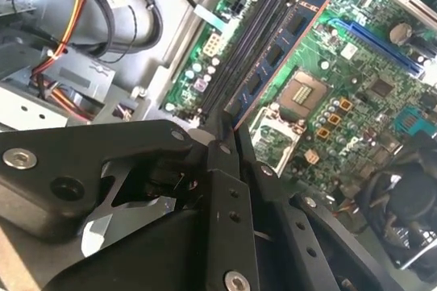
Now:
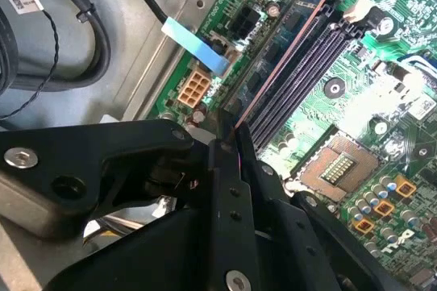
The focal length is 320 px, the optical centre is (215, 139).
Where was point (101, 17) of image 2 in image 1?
[159, 6]
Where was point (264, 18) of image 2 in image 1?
[249, 2]
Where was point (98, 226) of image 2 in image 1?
hidden
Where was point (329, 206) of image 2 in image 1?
[300, 122]
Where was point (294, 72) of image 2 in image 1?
[269, 32]
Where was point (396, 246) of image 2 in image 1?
[348, 149]
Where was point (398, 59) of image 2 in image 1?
[327, 21]
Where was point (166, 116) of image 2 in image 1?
[196, 63]
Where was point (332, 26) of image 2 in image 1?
[288, 4]
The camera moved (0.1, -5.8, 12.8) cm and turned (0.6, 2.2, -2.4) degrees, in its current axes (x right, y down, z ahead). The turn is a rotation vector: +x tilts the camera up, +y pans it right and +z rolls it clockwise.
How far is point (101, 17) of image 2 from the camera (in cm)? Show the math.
Match in image 1: (159, 6)
Lens distortion: small
Without the rotation = (159, 6) rotated by (-0.6, -2.2, 2.4) degrees = (152, 6)
Disparity in x = 152 - 101 = 51 px
Pixels from centre = 152 - 215 = -63 px
Depth = (focal length × move right - pixels from centre × move ahead) / disparity = (320 × 0.1 - (-63) × 12.8) / 51 = (32 - (-806.4)) / 51 = 838.4 / 51 = 16.4 cm
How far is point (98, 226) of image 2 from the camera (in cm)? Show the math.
Match in image 1: hidden, so can't triangulate
Depth ≈ 21.8 cm
